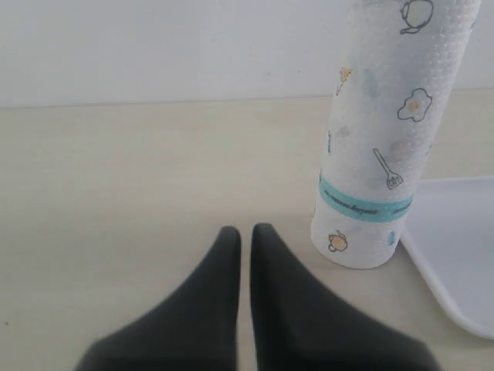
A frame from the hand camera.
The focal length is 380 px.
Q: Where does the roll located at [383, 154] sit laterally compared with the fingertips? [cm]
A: Roughly 9.7 centimetres to the right.
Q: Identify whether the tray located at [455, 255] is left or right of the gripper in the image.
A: Looks like right.
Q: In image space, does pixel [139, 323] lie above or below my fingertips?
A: Pixel [139, 323] appears below the fingertips in the photo.
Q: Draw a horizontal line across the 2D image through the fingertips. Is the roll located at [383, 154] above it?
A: Yes.
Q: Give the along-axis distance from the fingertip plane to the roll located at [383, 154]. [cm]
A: Around 16.0 centimetres forward.
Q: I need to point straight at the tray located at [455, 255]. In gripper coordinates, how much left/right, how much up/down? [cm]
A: It's 18.9 centimetres to the right and 12.4 centimetres down.
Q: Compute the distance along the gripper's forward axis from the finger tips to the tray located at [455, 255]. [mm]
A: It's 197 millimetres.
